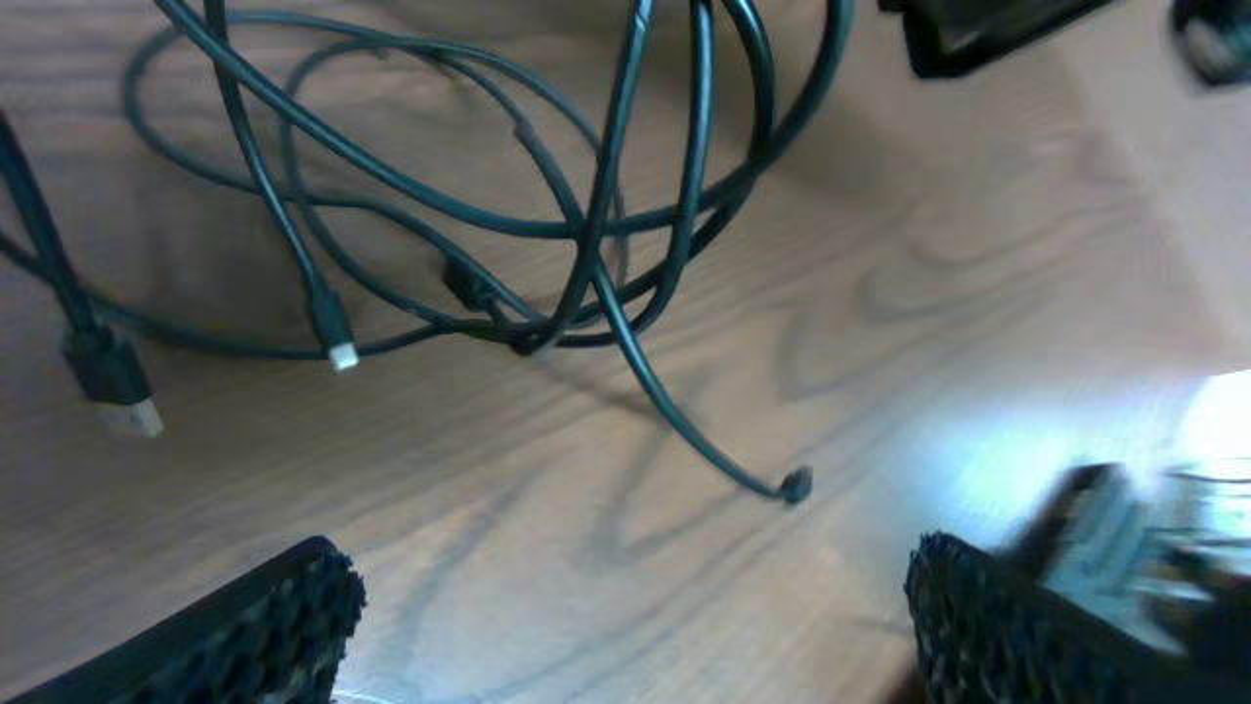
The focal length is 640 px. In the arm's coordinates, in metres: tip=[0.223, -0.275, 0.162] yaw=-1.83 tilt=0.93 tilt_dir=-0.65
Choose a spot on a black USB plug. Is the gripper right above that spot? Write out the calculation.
Black USB plug: at (102, 358)
Going straight down, the gripper lands at: (417, 592)
Gap right in the picture ≈ -0.114 m
Gap up in the picture ≈ 0.072 m
Picture right, in the arm's axes = (cos(yaw), sin(yaw)) = (cos(-1.83), sin(-1.83)) = (-0.256, -0.967)
Picture up, in the arm's axes = (-sin(yaw), cos(yaw)) = (0.967, -0.256)
Move = gap right · picture right + gap up · picture up = -0.114 · (-0.256, -0.967) + 0.072 · (0.967, -0.256) = (0.099, 0.092) m
New position = tip + move = (0.223, -0.275) + (0.099, 0.092) = (0.322, -0.183) m
Length of the move = √(0.099² + 0.092²) = 0.135 m
Lined up (within 0.02 m)? 0.135 ≥ 0.02, so no
